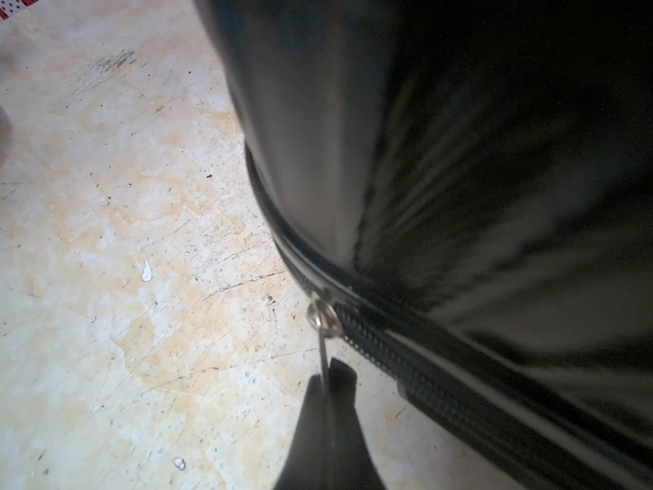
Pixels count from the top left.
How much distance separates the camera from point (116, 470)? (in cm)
17.4 centimeters
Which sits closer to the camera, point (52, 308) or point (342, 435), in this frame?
point (342, 435)
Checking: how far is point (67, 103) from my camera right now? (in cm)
30.2 centimeters
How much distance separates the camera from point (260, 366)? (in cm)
19.3 centimeters
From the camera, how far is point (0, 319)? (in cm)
21.3 centimeters
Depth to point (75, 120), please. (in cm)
29.1 centimeters
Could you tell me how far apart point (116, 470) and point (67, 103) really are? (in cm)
34.9 centimeters
